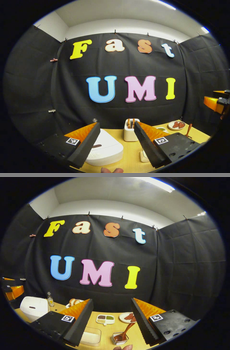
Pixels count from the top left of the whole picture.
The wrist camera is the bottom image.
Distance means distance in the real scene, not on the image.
- pixel 148,229 to pixel 78,297 dist: 1479 millimeters
- pixel 163,267 to pixel 127,256 dist: 522 millimeters
- pixel 101,208 to pixel 64,240 dist: 819 millimeters
- measured depth of pixel 148,229: 1053 millimeters
- pixel 163,267 distance from viewpoint: 876 millimeters
- pixel 127,256 distance from lens: 891 millimeters
- estimated depth of pixel 64,240: 727 millimeters
- pixel 78,297 range from camera: 715 millimeters
